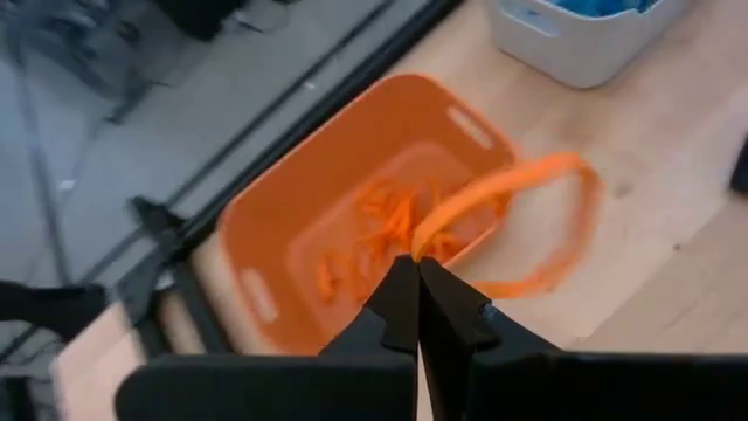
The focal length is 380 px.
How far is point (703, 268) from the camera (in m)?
0.245
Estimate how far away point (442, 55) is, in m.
0.391
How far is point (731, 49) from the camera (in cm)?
29.4
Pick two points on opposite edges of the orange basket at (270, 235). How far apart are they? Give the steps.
Real size ~ 21.1 cm
Edges: (245, 305), (457, 99)
Apparent size = sqrt((457 - 245)**2 + (305 - 99)**2) = 296 px
